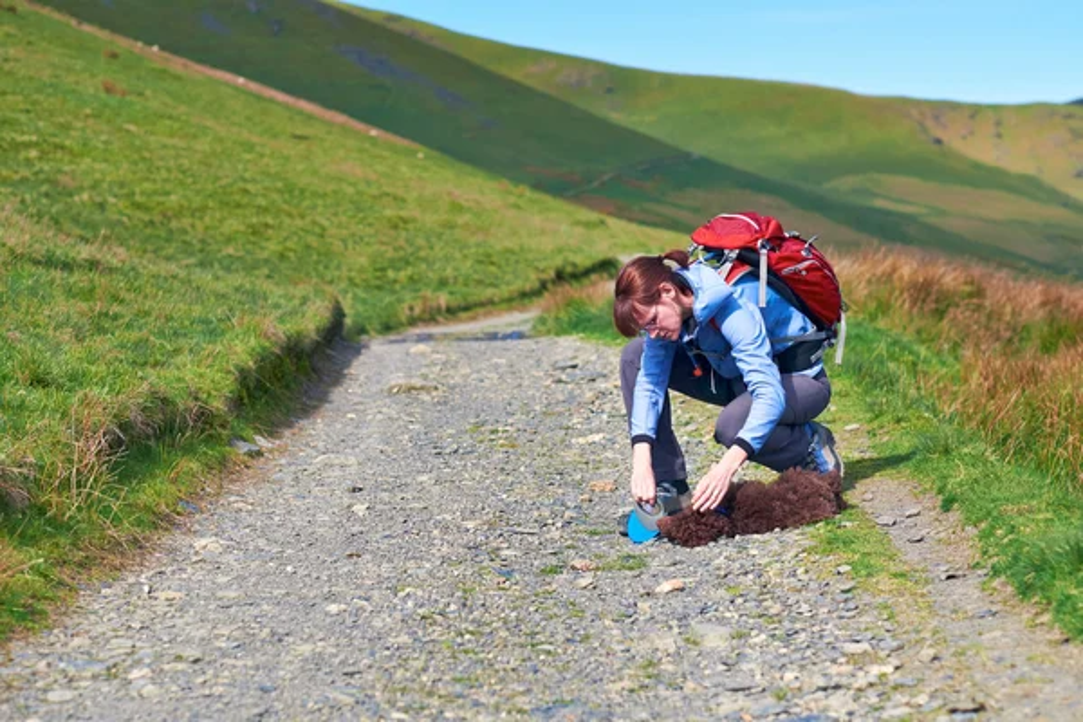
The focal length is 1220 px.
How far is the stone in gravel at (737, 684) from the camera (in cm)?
521.9
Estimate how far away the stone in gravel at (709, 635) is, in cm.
584.4
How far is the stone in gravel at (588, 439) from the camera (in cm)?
1078.9
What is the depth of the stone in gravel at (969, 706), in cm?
465.6
